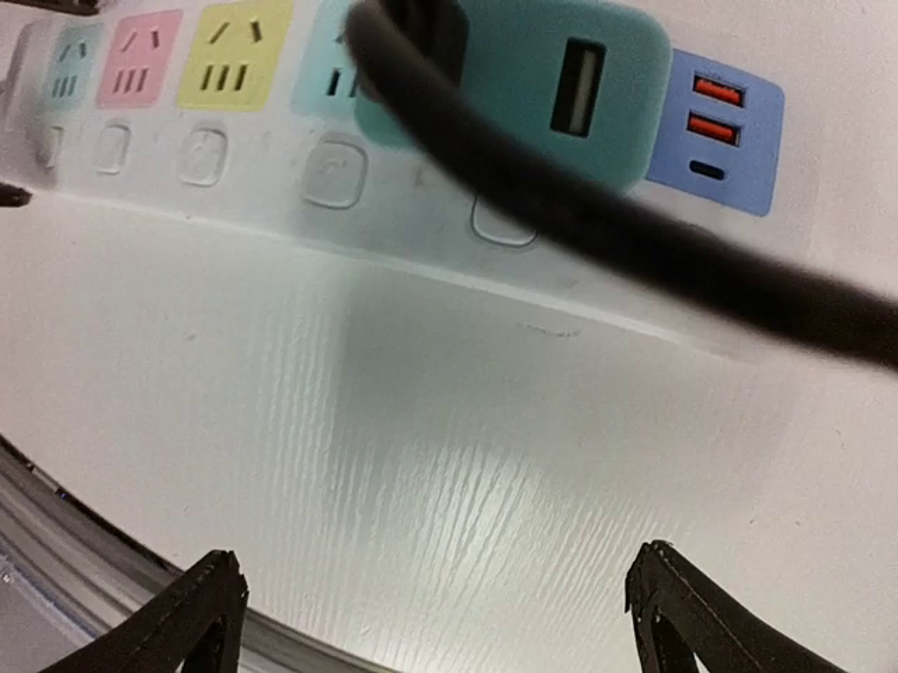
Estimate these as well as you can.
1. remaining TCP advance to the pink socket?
3.3 inches
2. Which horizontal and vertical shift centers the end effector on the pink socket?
left by 3.7 inches / up by 4.7 inches
